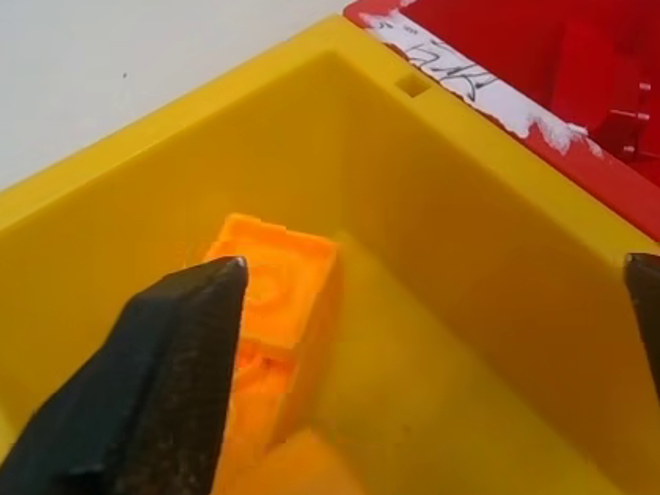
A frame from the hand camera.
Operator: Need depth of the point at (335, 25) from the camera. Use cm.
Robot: 15.2 centimeters
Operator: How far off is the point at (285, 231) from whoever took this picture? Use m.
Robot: 0.156 meters
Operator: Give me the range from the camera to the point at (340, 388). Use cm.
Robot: 17.6 centimeters
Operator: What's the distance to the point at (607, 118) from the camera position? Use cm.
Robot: 19.0 centimeters
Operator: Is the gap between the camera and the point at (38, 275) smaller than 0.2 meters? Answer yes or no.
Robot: yes
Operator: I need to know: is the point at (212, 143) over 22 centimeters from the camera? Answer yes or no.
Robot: no
